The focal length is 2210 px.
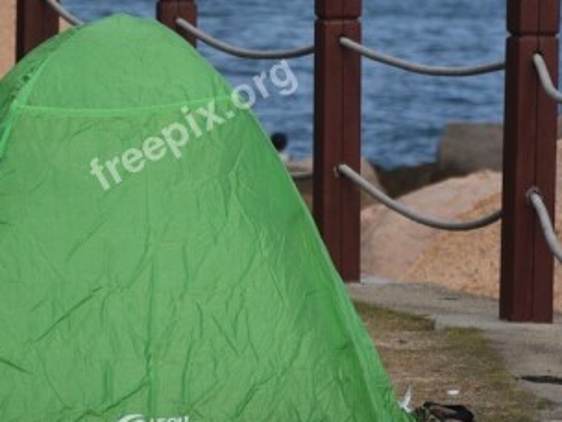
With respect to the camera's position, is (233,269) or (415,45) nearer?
(233,269)

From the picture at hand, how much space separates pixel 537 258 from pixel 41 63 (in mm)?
2880

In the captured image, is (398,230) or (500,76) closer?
(398,230)

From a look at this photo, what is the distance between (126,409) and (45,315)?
332mm

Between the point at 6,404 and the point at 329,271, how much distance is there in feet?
3.21

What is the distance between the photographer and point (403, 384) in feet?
24.2

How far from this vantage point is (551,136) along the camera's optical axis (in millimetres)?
8314

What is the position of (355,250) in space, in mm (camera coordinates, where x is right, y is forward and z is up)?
(323, 9565, -172)

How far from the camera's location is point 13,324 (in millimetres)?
5762

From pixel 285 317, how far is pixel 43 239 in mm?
677

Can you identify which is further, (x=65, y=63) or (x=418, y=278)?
(x=418, y=278)

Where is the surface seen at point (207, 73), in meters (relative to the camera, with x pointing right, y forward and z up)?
(-0.20, 6.16, 0.38)

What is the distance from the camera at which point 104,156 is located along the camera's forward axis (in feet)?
19.4

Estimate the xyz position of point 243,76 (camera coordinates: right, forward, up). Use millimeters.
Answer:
(-465, 27134, 1645)

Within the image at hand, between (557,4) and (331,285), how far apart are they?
2.72 meters

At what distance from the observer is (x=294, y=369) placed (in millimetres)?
5867

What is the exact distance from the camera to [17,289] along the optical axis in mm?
5796

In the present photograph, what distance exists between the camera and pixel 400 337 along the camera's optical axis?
8.21 meters

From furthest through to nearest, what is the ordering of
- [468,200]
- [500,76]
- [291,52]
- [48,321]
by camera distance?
[500,76] > [468,200] > [291,52] > [48,321]

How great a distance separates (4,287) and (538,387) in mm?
2239

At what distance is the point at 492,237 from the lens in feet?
35.7

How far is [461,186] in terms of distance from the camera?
41.6 ft

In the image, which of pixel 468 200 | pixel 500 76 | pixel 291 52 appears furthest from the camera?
pixel 500 76
